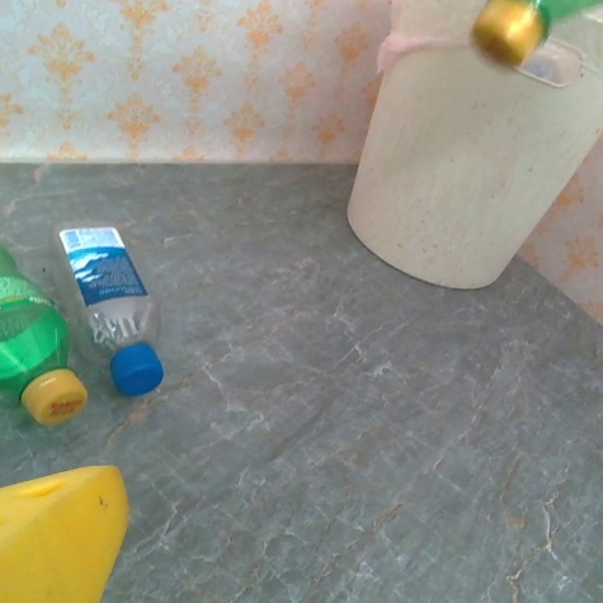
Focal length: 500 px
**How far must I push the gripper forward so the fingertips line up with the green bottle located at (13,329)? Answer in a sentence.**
Measured along the approach axis, the fingertips are short of the green bottle located at (13,329) by 7.3 inches.

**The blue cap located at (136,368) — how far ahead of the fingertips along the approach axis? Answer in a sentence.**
Counting only the direction the gripper points, the blue cap located at (136,368) is ahead of the jaw tips by 7.7 inches.

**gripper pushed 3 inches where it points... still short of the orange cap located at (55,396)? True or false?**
True

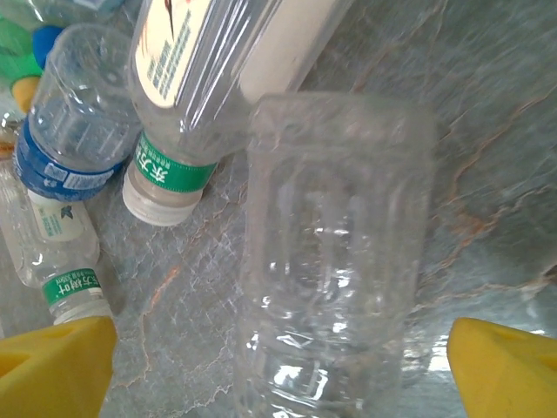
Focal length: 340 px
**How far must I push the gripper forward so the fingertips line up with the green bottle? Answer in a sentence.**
Measured along the approach axis, the fingertips are short of the green bottle by 8.8 inches.

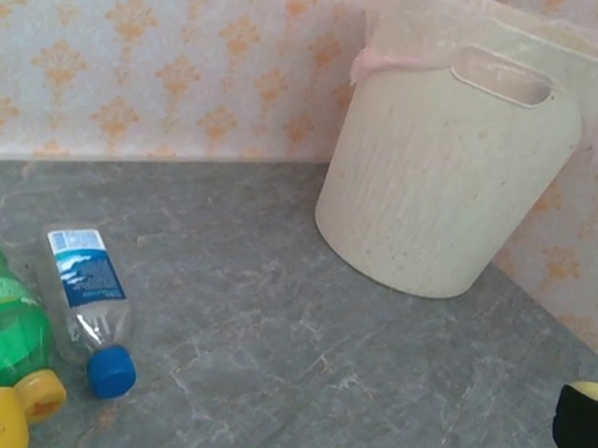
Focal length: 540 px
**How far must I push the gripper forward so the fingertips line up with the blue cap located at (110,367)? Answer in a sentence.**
Measured along the approach axis, the fingertips are short of the blue cap located at (110,367) by 8.1 inches.

